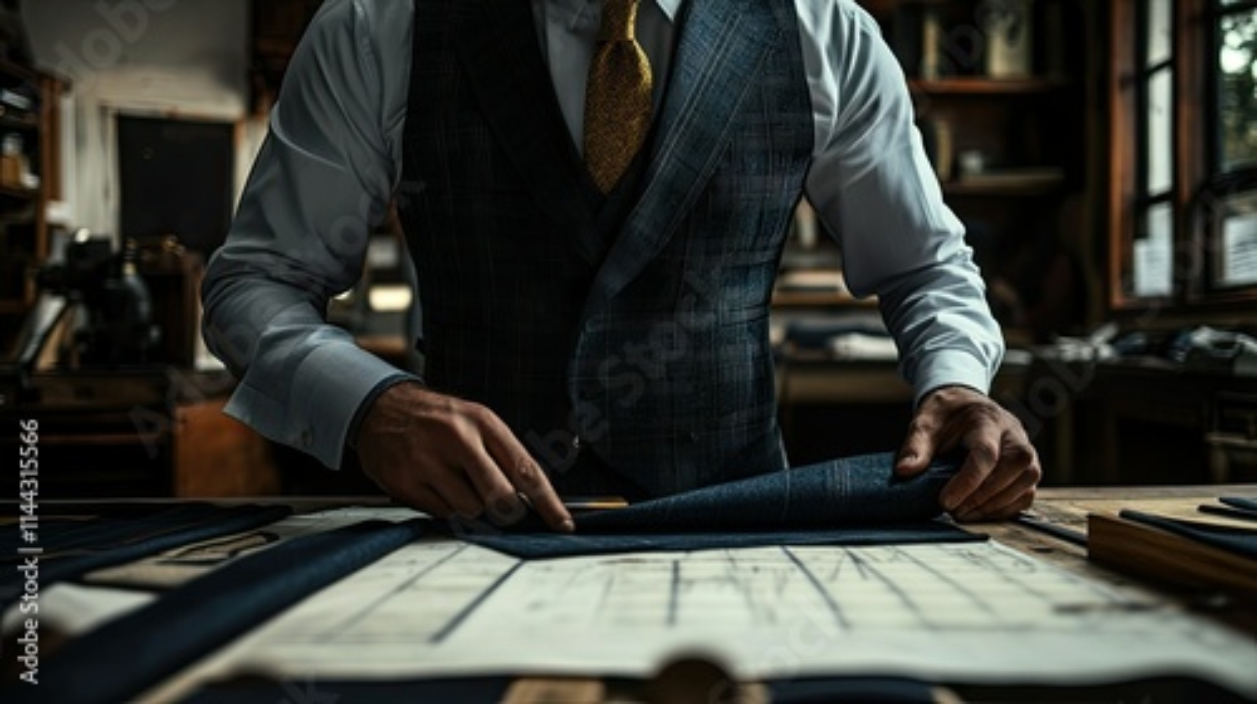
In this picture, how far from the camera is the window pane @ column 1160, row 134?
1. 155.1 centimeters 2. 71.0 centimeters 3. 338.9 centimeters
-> 3
